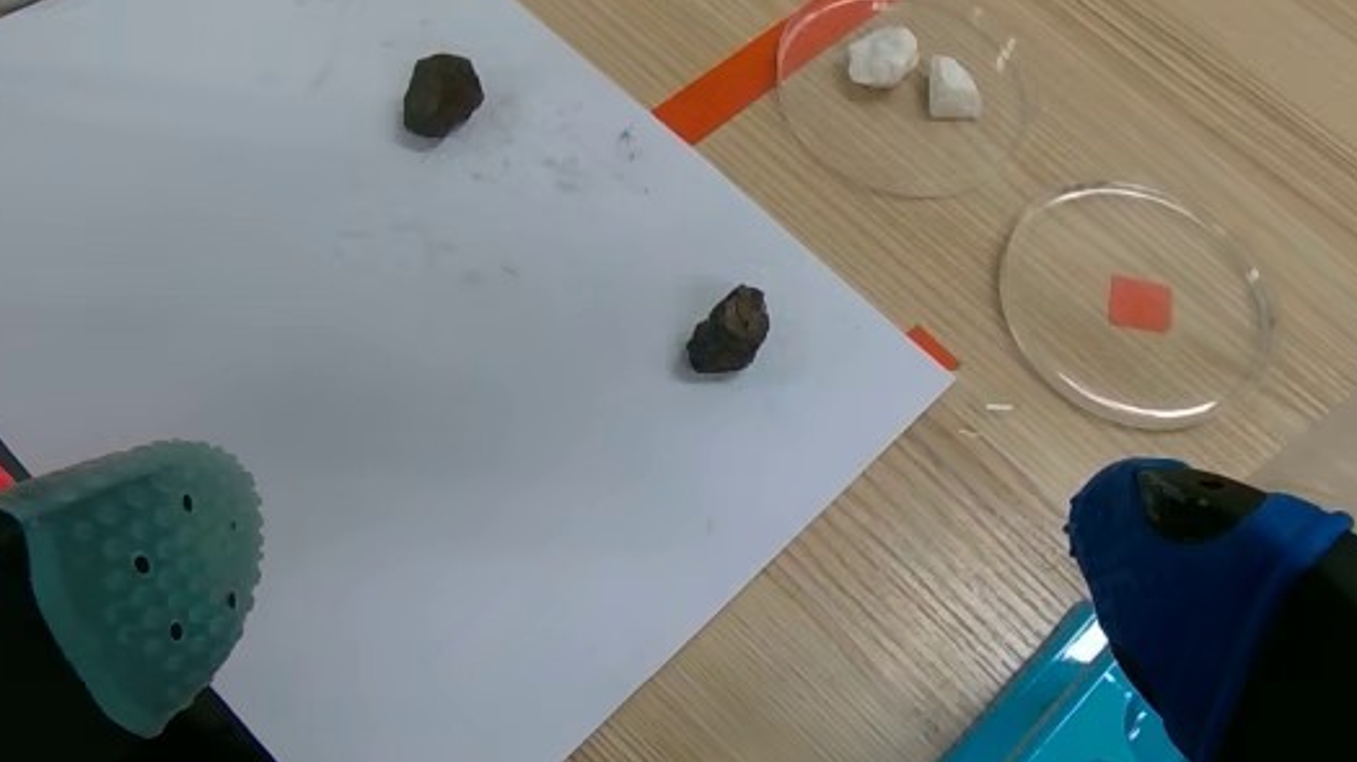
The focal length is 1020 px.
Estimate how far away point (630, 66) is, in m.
0.354
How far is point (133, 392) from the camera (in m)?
0.284
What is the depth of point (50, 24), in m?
0.328
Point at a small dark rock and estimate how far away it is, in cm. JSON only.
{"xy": [728, 338], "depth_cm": 29.8}
